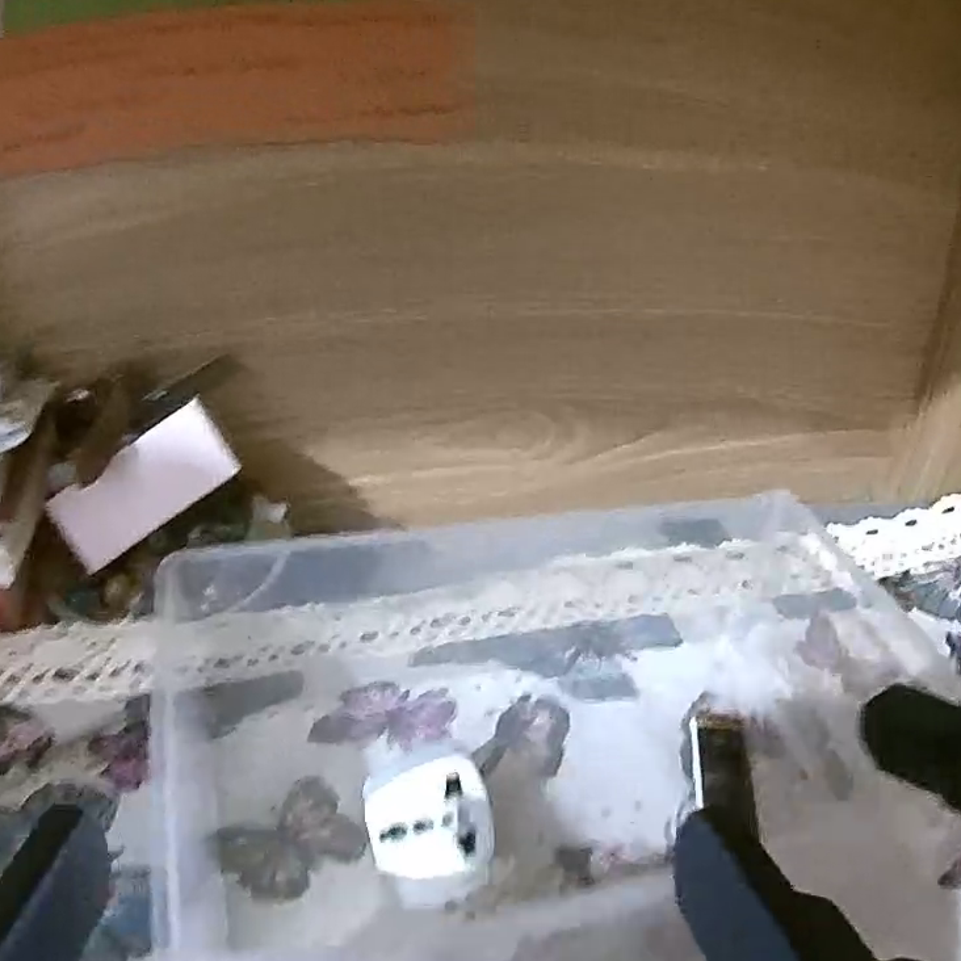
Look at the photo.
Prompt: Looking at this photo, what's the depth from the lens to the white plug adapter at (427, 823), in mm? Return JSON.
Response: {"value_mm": 238}

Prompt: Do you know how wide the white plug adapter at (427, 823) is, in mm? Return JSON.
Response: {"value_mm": 39}

